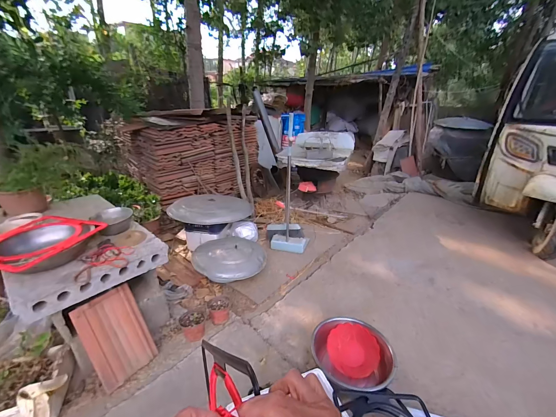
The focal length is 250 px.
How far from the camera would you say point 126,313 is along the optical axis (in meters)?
1.037

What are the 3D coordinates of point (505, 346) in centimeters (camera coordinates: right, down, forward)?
(104.2, 63.4, 116.5)

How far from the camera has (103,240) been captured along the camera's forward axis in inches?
43.41

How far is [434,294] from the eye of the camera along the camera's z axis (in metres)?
1.468

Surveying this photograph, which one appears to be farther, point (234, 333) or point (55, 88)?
point (55, 88)

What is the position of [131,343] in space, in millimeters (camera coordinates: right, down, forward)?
(-591, 547, 1029)

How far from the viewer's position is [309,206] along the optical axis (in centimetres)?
275.7

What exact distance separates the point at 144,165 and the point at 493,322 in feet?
9.010

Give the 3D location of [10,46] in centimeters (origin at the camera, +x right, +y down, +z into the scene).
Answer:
(-177.2, -106.9, 168.6)

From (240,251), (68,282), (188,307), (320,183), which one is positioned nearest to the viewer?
(68,282)

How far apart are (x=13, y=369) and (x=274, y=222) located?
5.764 ft

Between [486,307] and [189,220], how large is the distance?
1830mm

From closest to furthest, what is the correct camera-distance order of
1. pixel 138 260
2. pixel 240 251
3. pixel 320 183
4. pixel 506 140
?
1. pixel 138 260
2. pixel 240 251
3. pixel 506 140
4. pixel 320 183

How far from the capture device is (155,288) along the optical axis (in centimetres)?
119.2

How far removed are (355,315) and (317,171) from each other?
58.50 inches

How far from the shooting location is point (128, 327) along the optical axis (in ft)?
3.389

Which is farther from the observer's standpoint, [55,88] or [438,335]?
[55,88]

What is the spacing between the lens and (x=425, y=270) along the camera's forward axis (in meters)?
1.558

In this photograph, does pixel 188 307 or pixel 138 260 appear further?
pixel 188 307

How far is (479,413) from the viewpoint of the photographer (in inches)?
36.46

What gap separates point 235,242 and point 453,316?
127.5cm

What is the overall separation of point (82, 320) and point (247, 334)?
655 millimetres

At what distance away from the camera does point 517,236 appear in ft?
6.670
